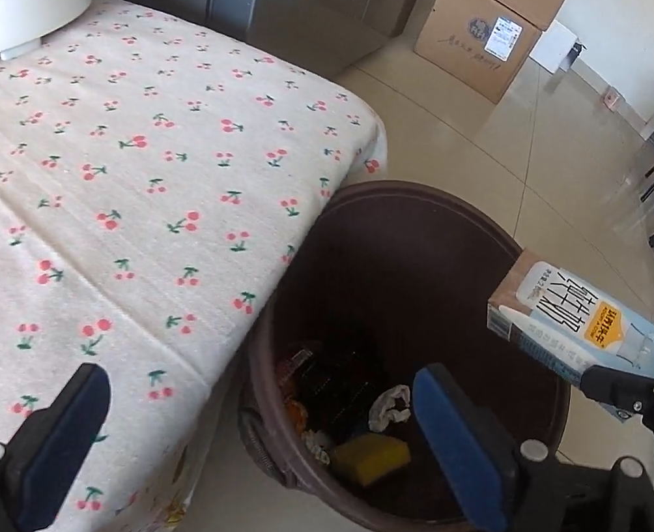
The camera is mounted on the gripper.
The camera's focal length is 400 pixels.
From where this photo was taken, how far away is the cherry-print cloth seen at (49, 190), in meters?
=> ~0.186 meters
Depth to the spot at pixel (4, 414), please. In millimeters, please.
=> ~119 millimeters
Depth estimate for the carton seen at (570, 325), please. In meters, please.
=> ~0.194 meters
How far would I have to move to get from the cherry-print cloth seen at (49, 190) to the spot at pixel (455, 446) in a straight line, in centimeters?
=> ~23.0 centimeters
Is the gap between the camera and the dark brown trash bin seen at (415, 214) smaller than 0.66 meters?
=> yes
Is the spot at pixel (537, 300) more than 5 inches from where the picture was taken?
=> yes
